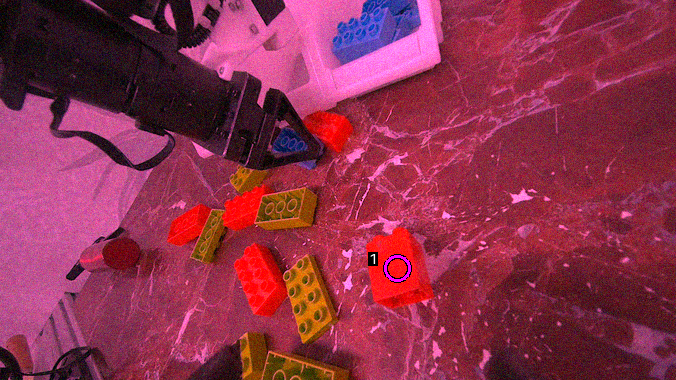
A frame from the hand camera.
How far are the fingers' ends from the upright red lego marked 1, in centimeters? 7.9
